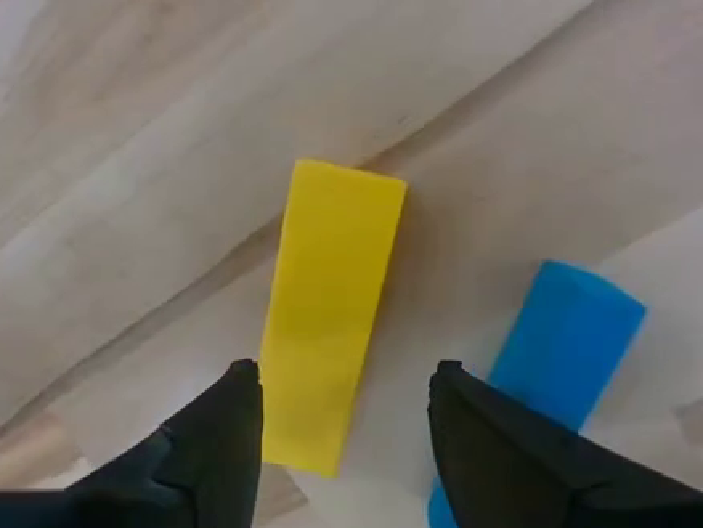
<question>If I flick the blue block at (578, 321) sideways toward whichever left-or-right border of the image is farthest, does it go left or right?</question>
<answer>left</answer>
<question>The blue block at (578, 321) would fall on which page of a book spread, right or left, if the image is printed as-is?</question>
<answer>right</answer>
